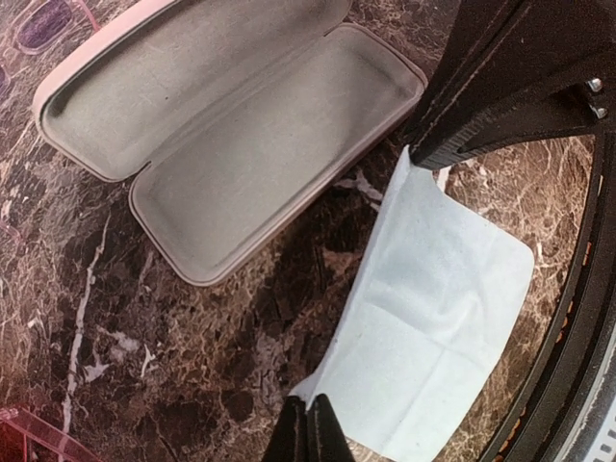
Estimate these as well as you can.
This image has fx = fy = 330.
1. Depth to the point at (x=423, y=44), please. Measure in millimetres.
181 millimetres
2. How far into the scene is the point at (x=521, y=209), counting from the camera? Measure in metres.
0.158 metres
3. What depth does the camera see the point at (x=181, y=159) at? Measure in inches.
6.4 inches
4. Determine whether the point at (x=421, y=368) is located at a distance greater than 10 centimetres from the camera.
Yes
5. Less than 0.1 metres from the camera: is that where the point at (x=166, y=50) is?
No
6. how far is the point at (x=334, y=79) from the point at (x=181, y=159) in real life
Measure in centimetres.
9.4 centimetres
